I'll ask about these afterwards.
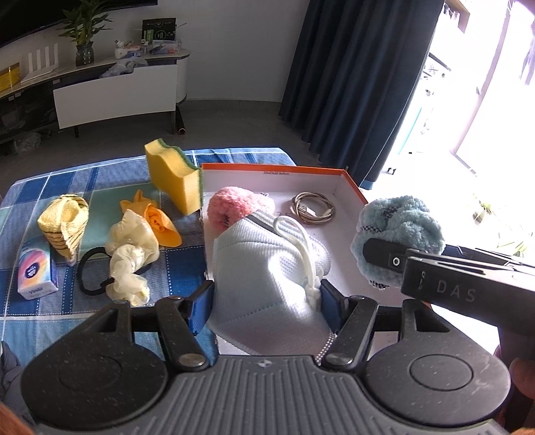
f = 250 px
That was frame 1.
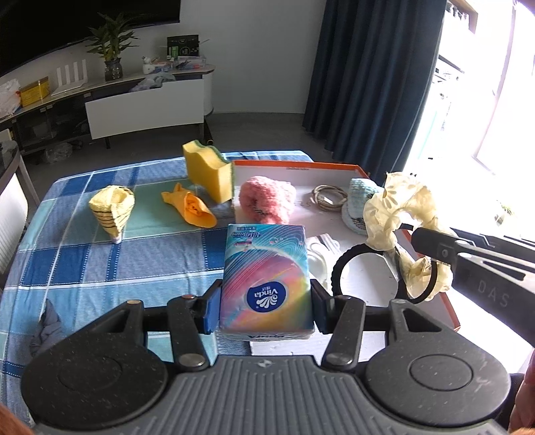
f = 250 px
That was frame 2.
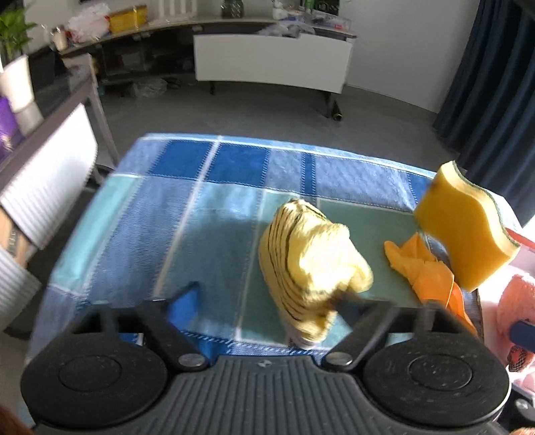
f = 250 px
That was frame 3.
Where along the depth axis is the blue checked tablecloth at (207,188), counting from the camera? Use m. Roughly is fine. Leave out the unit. 0.23
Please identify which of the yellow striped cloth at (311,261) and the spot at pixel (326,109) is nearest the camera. yellow striped cloth at (311,261)
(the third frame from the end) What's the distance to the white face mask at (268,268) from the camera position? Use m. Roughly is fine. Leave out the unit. 0.12
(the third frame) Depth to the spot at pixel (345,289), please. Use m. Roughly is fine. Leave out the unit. 0.12
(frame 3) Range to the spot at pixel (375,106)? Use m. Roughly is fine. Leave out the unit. 1.25
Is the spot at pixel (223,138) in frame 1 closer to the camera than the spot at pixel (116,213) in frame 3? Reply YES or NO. NO
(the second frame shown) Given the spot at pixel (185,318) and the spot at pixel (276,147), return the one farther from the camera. spot at pixel (276,147)
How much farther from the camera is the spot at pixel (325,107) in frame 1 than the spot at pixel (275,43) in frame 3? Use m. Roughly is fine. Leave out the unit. 0.38
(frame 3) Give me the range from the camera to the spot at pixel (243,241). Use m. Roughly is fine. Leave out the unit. 0.19
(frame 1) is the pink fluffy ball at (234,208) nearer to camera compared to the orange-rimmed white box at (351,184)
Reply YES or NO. YES
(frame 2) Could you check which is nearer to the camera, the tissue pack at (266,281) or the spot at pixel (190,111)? tissue pack at (266,281)
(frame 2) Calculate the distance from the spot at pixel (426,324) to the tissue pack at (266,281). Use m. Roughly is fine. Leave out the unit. 0.09
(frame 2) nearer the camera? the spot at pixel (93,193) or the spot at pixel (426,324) spot at pixel (426,324)
